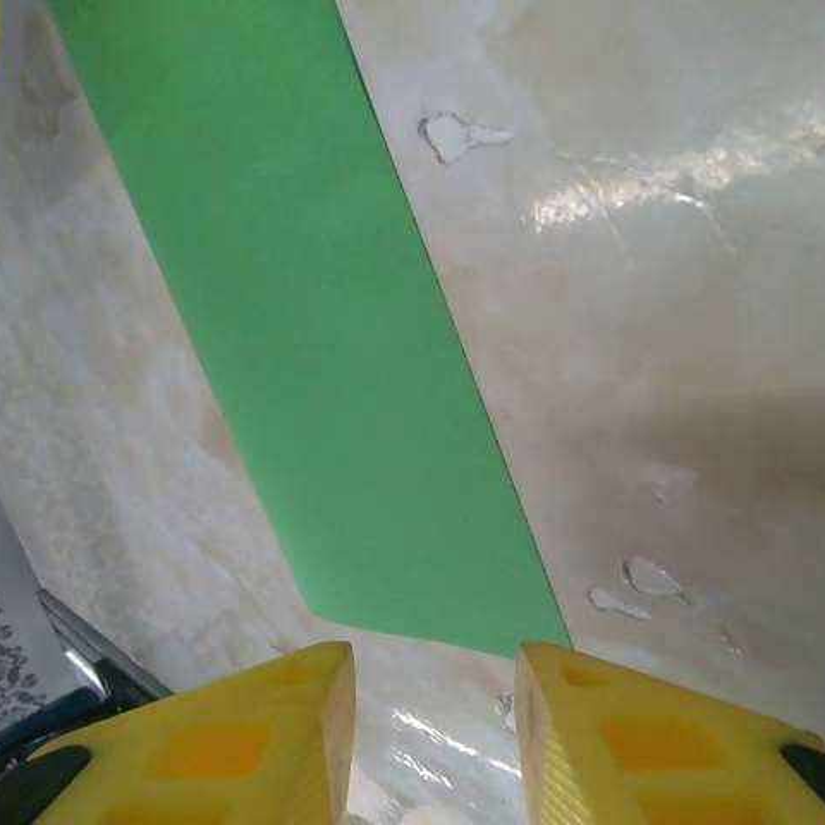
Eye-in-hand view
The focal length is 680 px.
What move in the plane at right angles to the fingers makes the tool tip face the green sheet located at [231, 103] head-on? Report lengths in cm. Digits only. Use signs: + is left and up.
[+4.0, +7.1]

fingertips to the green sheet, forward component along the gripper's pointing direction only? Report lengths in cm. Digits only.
7.9

